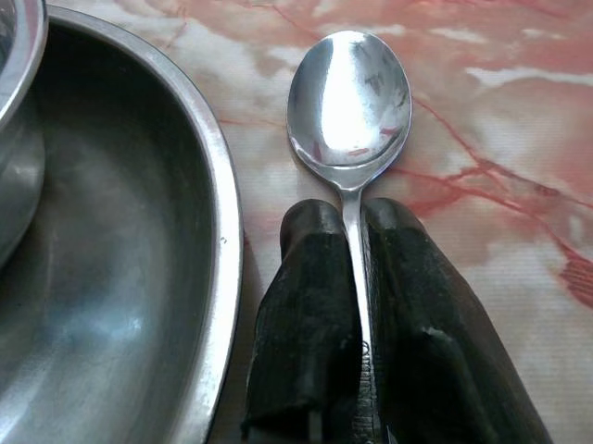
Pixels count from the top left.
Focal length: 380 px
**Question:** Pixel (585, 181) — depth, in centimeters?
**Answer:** 12 cm

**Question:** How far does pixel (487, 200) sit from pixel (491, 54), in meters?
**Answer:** 0.07 m

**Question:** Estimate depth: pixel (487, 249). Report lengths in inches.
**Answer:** 4 in

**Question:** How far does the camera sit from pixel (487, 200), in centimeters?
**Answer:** 12 cm

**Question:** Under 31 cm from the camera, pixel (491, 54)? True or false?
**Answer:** true

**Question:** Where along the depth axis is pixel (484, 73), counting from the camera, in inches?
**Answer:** 6 in

